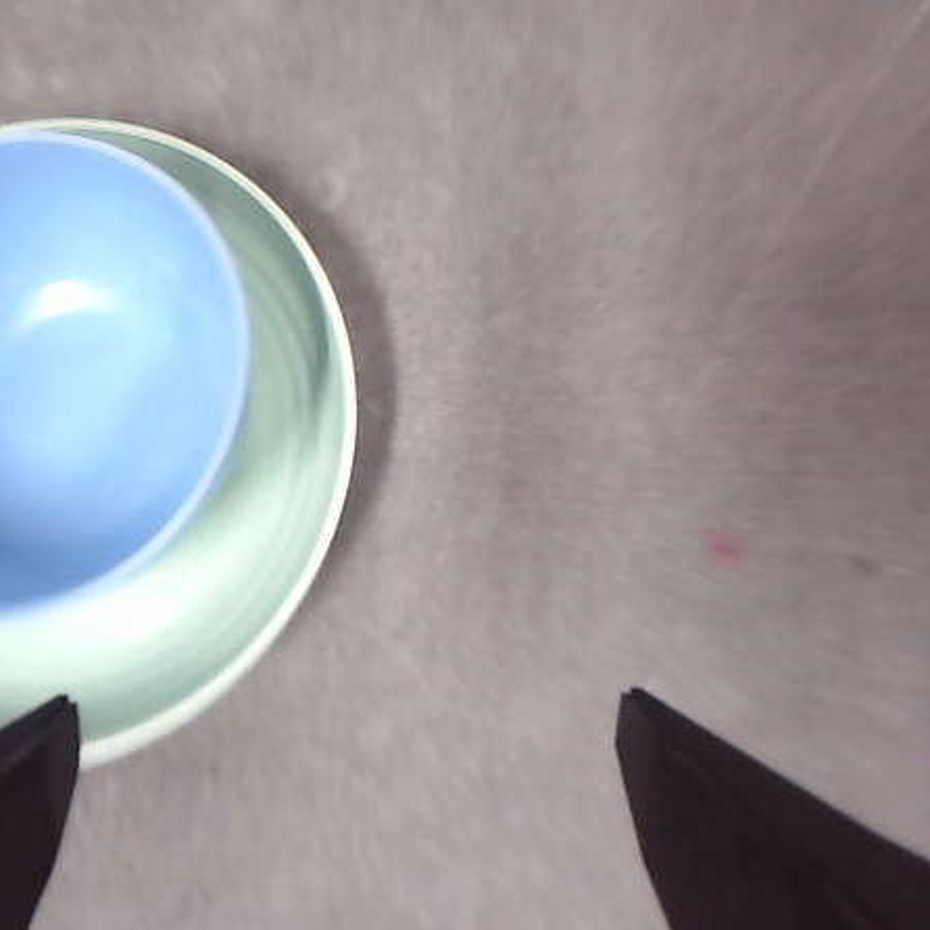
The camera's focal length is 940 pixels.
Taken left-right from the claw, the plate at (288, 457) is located 1.9cm to the left.
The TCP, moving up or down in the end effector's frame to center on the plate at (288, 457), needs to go 2.1cm down.
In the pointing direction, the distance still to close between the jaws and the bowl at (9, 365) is 20.3cm.
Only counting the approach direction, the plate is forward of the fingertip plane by 17.1cm.
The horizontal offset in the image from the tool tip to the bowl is 11.3cm to the left.
